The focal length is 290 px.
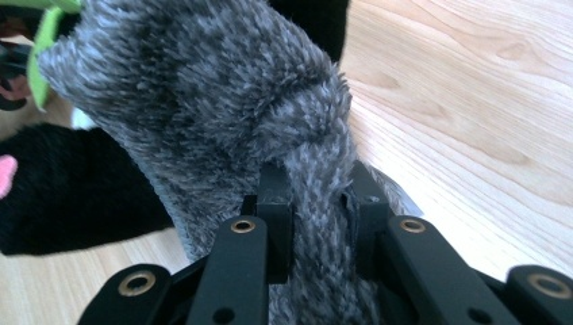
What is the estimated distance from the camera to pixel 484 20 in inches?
7.67

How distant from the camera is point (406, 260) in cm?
5.9

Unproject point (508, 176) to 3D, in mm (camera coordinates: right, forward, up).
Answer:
(118, 154, -8)

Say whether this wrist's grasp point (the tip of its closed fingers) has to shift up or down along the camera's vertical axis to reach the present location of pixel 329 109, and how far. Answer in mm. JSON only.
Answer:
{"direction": "up", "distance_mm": 23}

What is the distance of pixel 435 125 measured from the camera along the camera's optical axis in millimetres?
177

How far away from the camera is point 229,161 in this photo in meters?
0.105

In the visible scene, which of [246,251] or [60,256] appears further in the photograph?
[60,256]

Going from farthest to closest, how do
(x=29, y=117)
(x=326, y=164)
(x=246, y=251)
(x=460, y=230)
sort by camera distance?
(x=29, y=117)
(x=460, y=230)
(x=326, y=164)
(x=246, y=251)

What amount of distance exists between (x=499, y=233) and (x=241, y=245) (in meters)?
0.143

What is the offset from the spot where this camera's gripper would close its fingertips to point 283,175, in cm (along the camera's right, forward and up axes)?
(-1.0, -2.4, 0.3)

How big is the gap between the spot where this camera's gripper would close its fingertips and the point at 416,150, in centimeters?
9.3

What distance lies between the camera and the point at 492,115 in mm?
169

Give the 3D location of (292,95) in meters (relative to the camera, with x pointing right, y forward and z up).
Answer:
(0.002, 0.090, 0.020)

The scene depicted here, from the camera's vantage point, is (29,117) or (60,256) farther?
(29,117)

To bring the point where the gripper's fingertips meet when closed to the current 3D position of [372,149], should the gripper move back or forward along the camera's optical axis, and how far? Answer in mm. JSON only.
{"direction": "forward", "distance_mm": 70}

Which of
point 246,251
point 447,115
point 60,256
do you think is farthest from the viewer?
point 60,256

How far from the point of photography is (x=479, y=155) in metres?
0.163

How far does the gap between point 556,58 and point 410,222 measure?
0.178 m

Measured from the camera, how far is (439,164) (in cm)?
16.7

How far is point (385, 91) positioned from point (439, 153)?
5.4cm

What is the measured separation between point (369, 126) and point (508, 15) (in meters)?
0.118

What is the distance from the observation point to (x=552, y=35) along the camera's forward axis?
6.98 inches

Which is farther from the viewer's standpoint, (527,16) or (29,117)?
(29,117)

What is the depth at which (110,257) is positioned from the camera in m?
0.208

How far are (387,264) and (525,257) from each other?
0.117 metres

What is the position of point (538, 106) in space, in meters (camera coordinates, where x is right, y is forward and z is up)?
(0.142, 0.164, 0.031)

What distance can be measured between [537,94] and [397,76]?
0.077 meters
